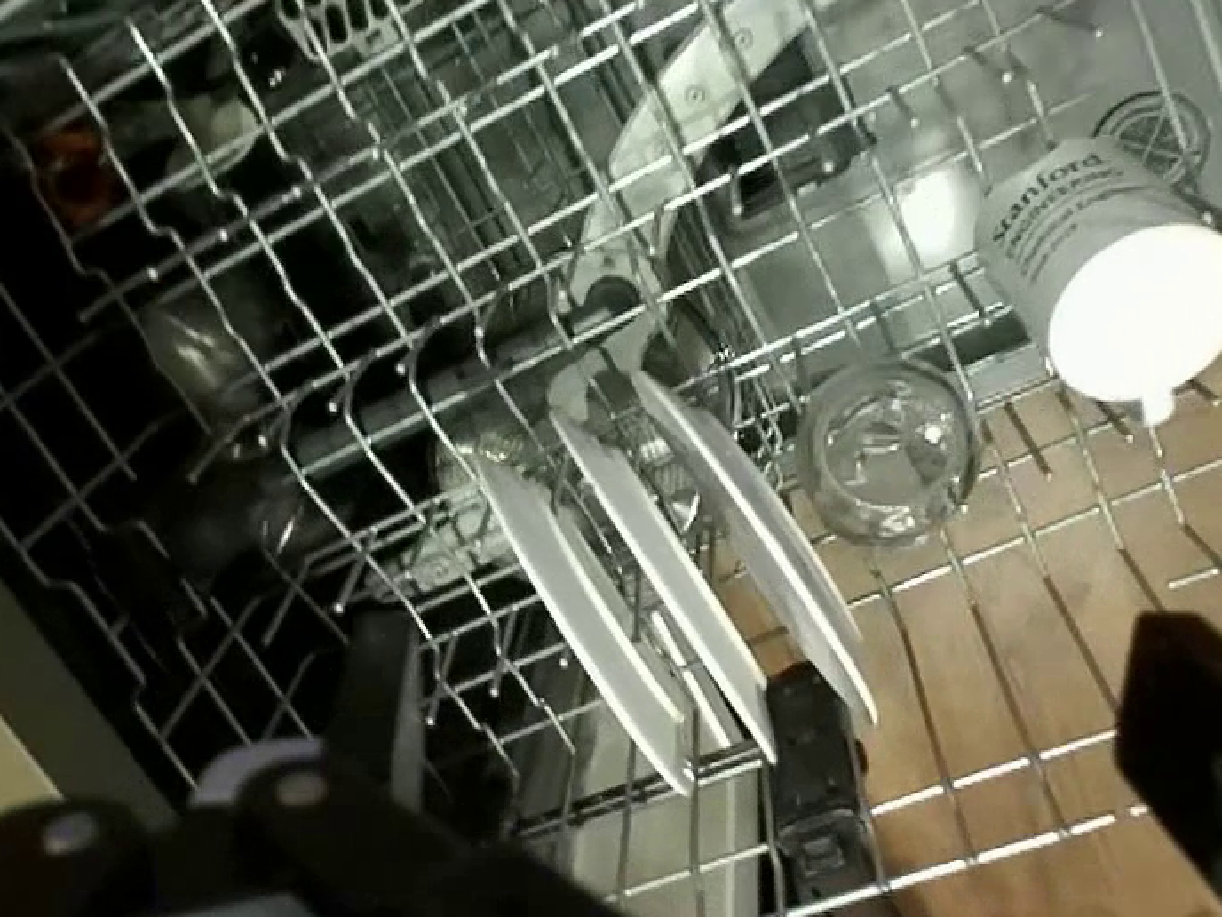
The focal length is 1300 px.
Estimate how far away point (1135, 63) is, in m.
0.59
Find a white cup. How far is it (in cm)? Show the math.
Position in the image: (1141, 295)
Edges: (1008, 177), (1205, 367)
Apparent size = √((1205 - 1008)² + (367 - 177)²) = 274 px
True size ≈ 12.0 cm
Depth = focal length · true size / apparent size = 1300 · 12.0 / 274 = 56.9 cm
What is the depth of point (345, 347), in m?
0.72
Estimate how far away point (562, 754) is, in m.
0.80
